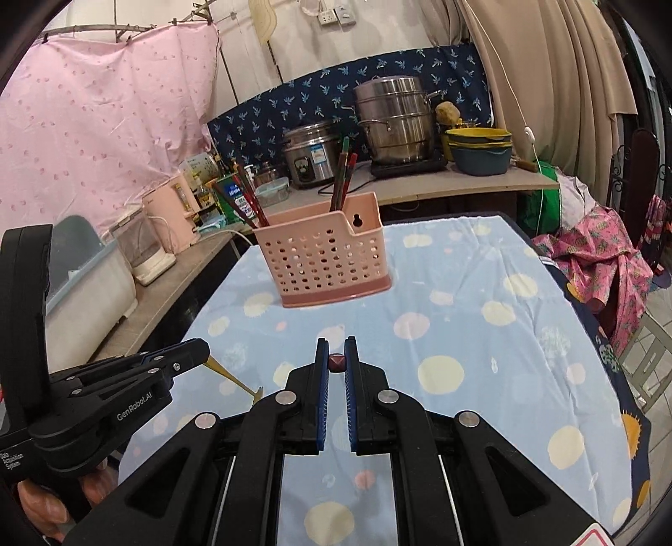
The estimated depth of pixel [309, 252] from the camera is 14.7 inches.
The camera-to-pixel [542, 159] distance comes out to 34.3 inches.
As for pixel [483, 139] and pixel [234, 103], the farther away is pixel [234, 103].
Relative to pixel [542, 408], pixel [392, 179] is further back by 25.9 inches.
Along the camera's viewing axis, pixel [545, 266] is 13.5 inches out.
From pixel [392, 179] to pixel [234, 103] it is 41.3 inches.
